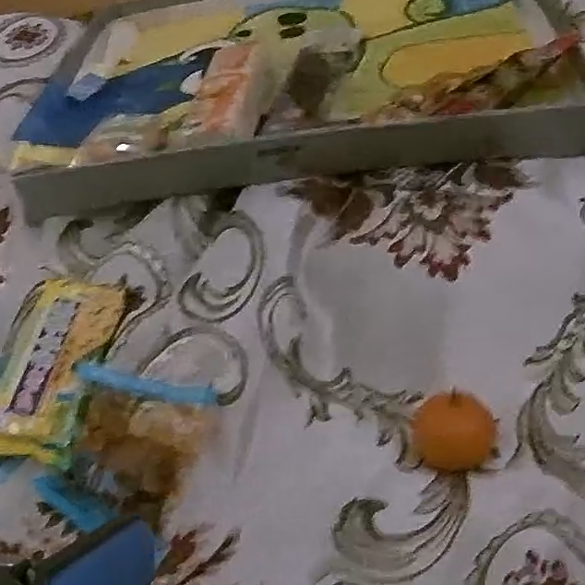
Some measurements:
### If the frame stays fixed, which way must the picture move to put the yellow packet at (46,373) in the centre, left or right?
Right

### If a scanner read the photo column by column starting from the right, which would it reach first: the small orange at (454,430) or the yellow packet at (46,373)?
The small orange

